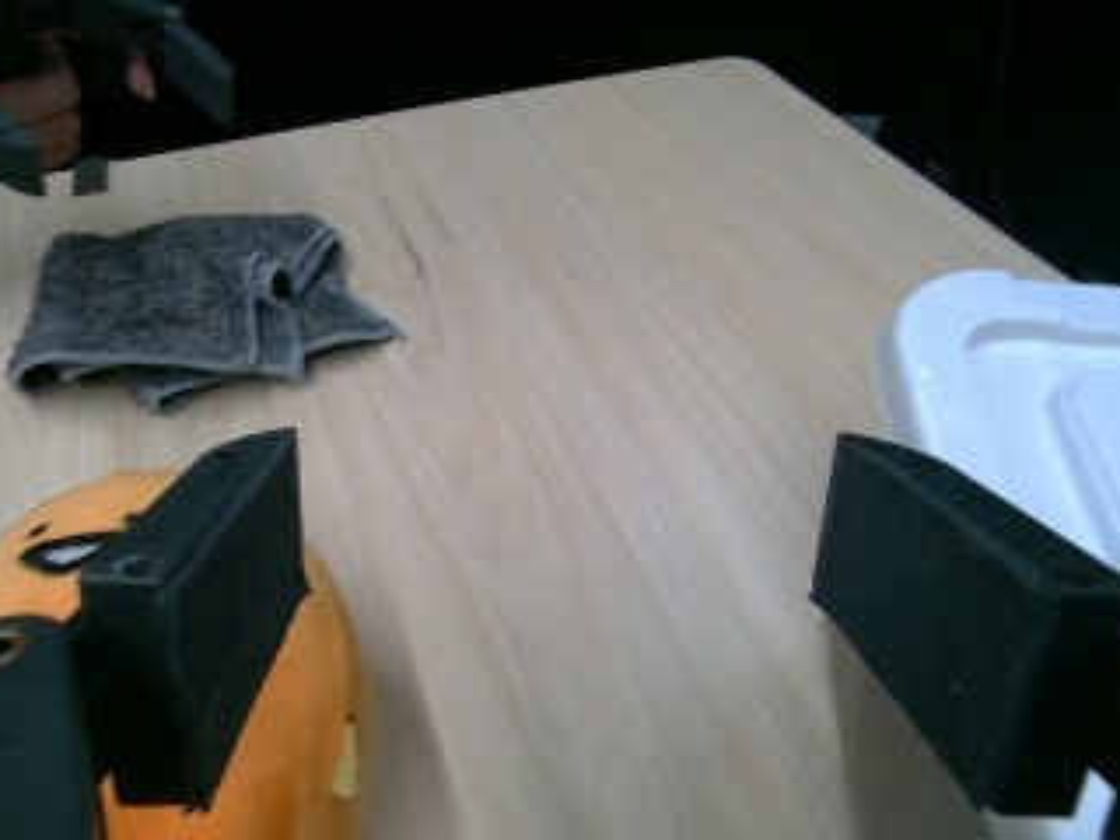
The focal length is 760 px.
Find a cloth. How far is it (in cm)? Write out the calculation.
Position in the image: (183, 306)
Endpoints: (17, 339), (343, 290)
Size in the image = sqrt((343 - 17)^2 + (339 - 290)^2) = 330 px
Actual size: about 15.5 cm
Depth = focal length * actual size / size in the image = 760 * 15.5 / 330 = 35.7 cm
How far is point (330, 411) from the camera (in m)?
0.36
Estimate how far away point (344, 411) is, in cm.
36.0
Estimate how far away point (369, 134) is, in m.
0.54
